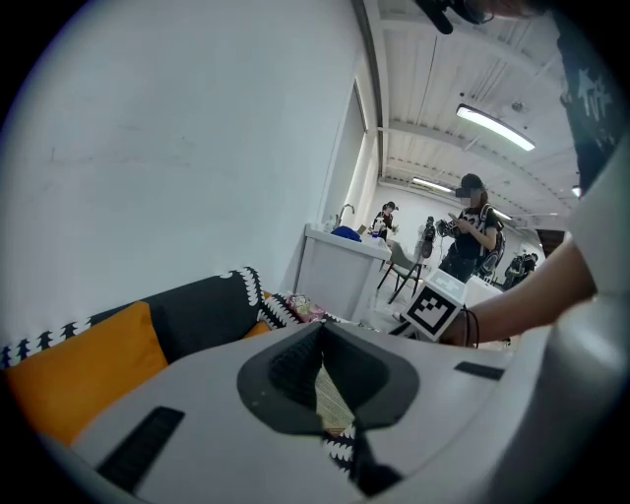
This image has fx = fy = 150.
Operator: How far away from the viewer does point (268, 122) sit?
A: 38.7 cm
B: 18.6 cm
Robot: A
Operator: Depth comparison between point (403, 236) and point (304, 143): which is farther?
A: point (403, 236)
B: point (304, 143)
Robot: A
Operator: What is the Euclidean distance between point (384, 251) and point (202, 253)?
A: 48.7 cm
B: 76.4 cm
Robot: B
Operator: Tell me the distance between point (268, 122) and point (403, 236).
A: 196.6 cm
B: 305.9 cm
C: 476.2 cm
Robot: C
